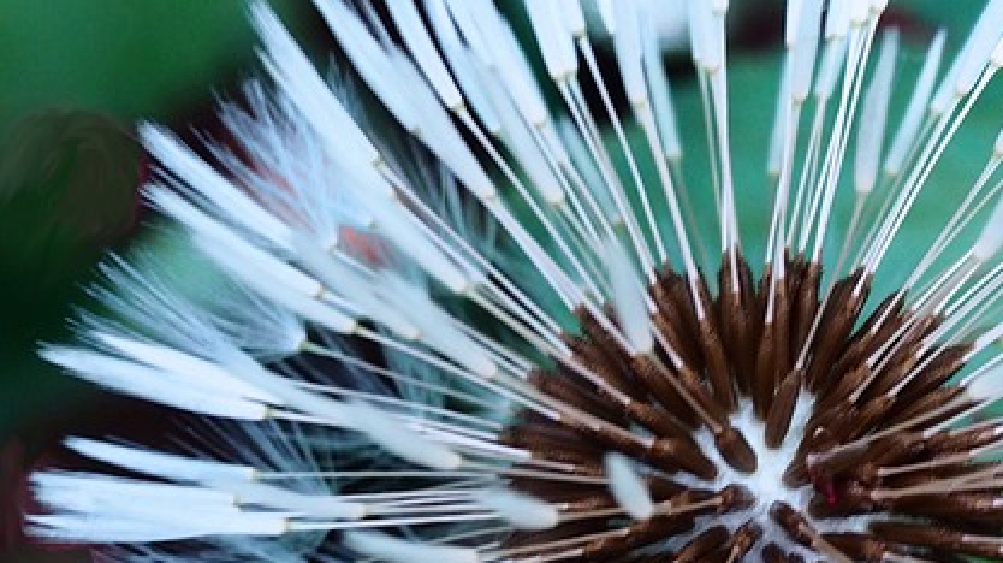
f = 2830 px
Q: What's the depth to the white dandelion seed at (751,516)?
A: The camera is 0.070 m from the white dandelion seed at (751,516).
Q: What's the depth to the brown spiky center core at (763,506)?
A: The camera is 0.071 m from the brown spiky center core at (763,506).
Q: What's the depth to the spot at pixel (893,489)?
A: The camera is 0.070 m from the spot at pixel (893,489).
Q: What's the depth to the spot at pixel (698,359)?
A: The camera is 0.072 m from the spot at pixel (698,359).
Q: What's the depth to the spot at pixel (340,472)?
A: The camera is 0.070 m from the spot at pixel (340,472).
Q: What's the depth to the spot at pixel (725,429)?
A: The camera is 0.071 m from the spot at pixel (725,429).
